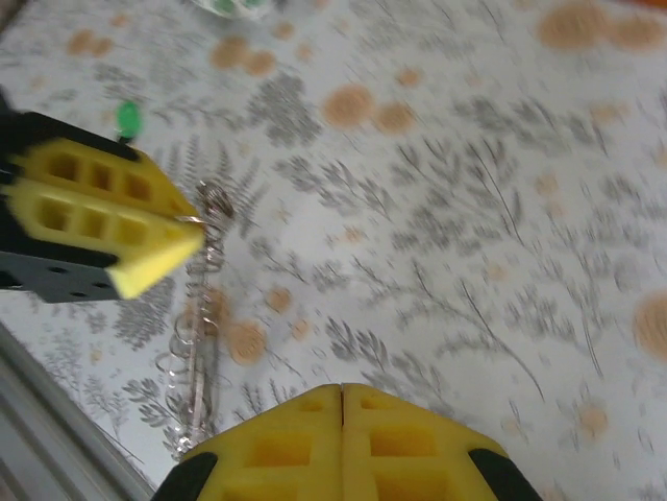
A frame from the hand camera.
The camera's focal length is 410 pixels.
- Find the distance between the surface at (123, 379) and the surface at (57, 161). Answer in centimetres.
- 21.9 centimetres
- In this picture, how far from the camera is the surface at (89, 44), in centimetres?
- 46.2 centimetres
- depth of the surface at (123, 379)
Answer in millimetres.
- 304 millimetres
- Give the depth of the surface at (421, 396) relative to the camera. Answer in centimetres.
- 24.3 centimetres
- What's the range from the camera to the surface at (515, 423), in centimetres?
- 22.4 centimetres
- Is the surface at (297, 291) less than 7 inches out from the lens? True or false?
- false
